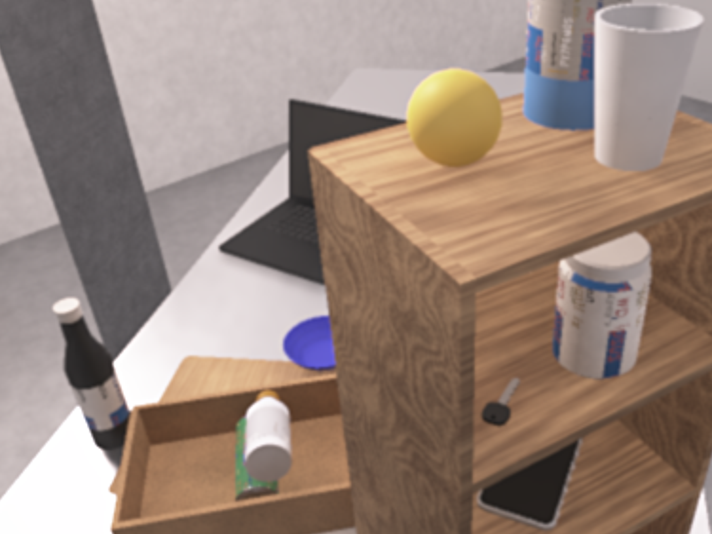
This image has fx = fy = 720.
> What is the distance between the camera and the ball located at <454, 118> (m)?
0.468
> Who's closer to the camera, the bottle located at <93, 379> or pixel <619, 194>?
pixel <619, 194>
> Okay, how far behind the cup located at <638, 80> does the jar located at <602, 306> sit (m)?
0.072
> the depth at pixel <547, 525> (m)?
0.646
> Could you estimate how far pixel <471, 297> is from the camera (m)?
0.401
> Between pixel <21, 57> and pixel <562, 346>, what's closest to the camera?
pixel <562, 346>
> Say which is more distant from the camera: pixel <240, 257> or pixel <530, 286>.
pixel <240, 257>
> How far is pixel <21, 57> to the ball located at <454, 118> (m)?
1.661
